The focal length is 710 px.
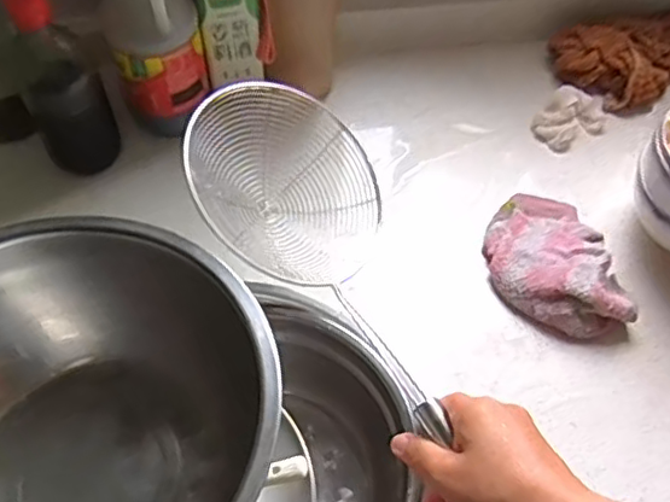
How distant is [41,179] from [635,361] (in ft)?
1.999

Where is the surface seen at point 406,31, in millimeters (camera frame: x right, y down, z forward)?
(82, -234, 855)

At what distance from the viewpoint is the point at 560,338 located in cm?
65.3

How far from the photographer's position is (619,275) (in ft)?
2.221

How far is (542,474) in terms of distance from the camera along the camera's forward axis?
36.2 cm

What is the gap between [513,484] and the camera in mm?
360

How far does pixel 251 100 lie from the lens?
0.527 meters

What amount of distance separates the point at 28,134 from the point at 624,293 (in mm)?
618

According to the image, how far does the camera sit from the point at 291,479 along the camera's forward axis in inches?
13.72

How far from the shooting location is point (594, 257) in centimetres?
66.2

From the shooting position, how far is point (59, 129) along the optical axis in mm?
712

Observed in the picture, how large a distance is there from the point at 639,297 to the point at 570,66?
0.285 m

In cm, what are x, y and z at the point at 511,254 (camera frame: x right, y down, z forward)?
(16.9, 0.9, 68.1)

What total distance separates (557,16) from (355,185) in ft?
1.534

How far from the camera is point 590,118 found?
0.812 m

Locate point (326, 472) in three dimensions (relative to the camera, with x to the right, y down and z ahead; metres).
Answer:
(-0.006, 0.182, 0.548)
